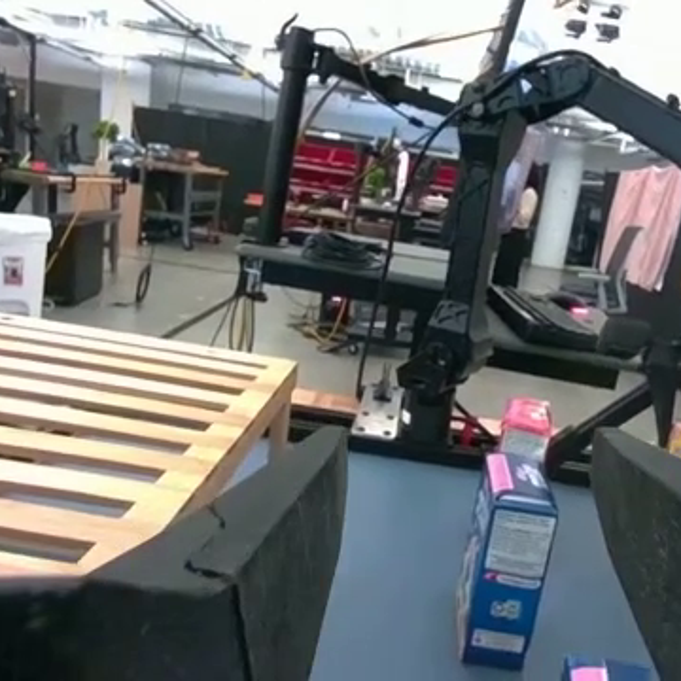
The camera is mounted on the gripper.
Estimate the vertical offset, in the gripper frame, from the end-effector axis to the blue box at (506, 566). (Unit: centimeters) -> 20.2 cm down
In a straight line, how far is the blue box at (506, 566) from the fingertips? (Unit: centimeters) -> 29.8 cm
